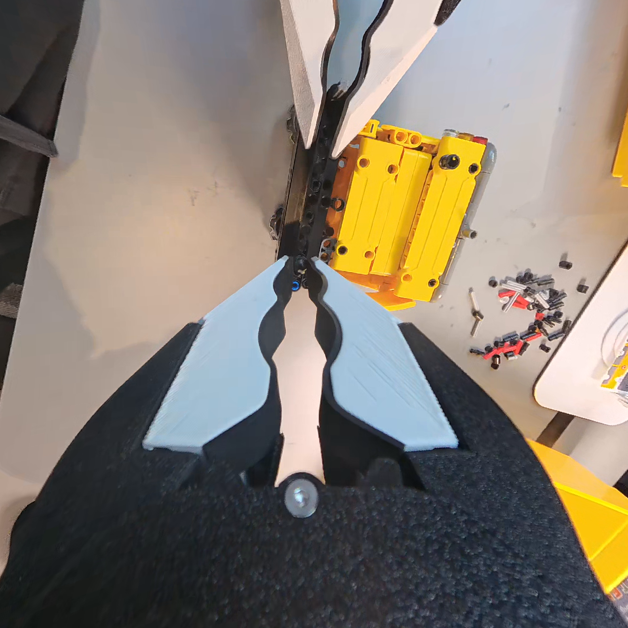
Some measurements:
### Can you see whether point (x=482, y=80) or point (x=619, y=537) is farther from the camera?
point (x=619, y=537)

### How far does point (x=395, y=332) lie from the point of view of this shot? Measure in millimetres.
93

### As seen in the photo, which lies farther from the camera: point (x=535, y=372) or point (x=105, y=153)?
point (x=535, y=372)

